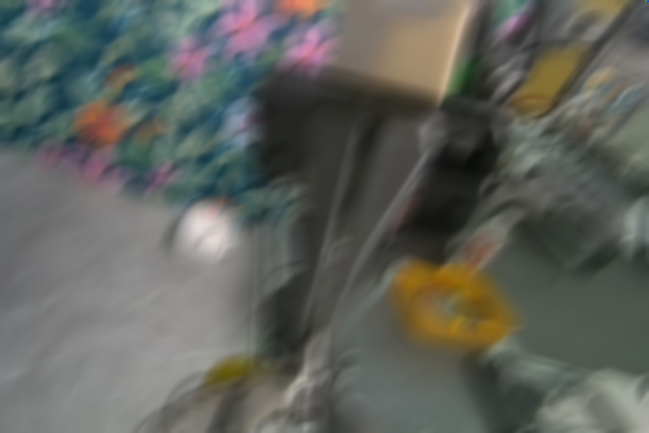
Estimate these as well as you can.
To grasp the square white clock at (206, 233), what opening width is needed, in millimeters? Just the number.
95
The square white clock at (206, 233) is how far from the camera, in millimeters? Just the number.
645
